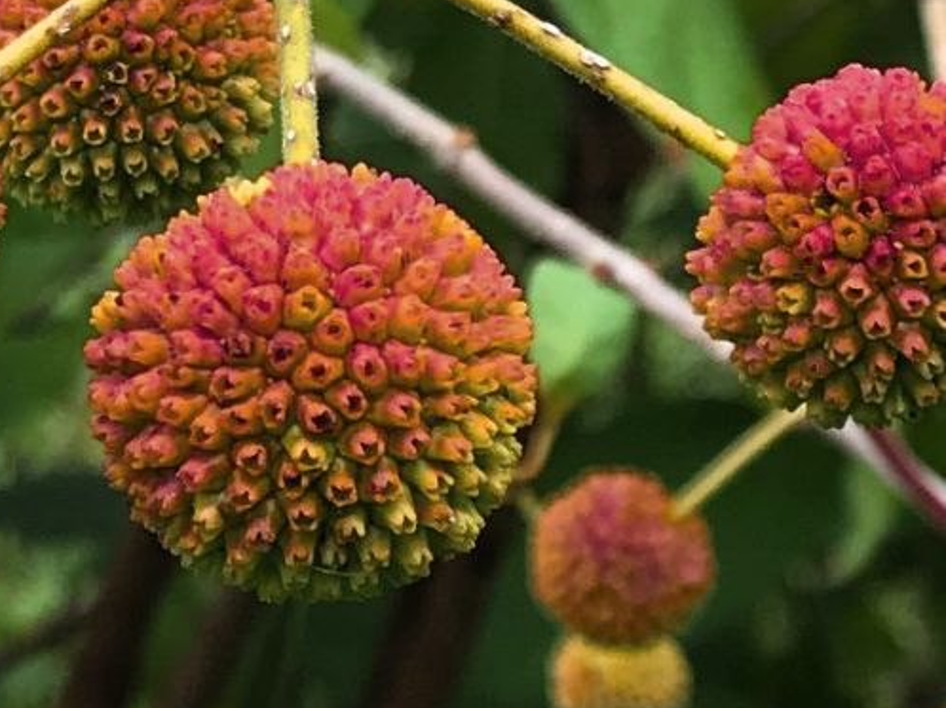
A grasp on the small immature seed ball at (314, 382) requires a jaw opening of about 1.9 cm.
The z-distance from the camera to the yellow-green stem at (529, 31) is 16.5 cm.
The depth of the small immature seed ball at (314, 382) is 15.7 cm.
